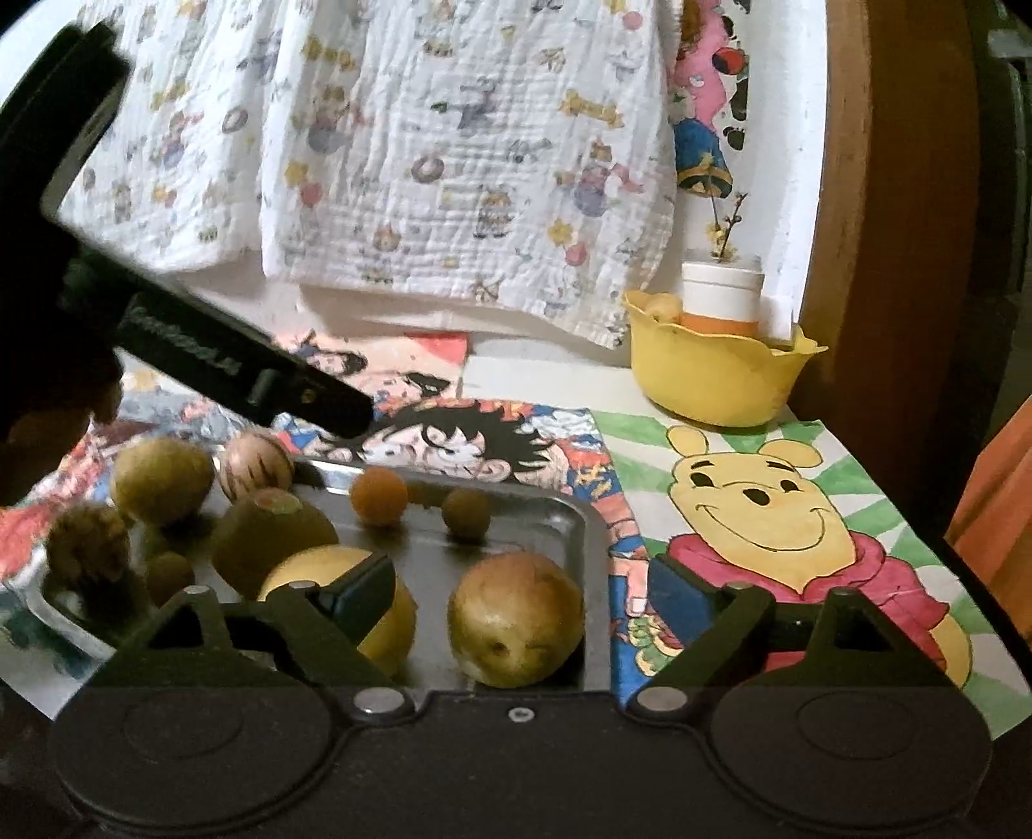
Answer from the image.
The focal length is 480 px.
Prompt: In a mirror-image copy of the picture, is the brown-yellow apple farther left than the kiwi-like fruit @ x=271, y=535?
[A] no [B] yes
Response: B

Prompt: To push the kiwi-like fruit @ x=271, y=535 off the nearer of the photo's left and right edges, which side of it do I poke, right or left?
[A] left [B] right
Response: B

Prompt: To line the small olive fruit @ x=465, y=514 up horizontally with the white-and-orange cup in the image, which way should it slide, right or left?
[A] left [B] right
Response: B

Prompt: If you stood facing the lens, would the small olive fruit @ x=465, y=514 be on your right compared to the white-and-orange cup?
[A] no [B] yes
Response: B

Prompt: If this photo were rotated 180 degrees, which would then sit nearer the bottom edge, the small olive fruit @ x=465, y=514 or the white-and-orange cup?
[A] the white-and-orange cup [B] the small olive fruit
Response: A

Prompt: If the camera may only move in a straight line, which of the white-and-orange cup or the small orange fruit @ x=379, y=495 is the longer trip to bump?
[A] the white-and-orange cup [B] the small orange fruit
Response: A

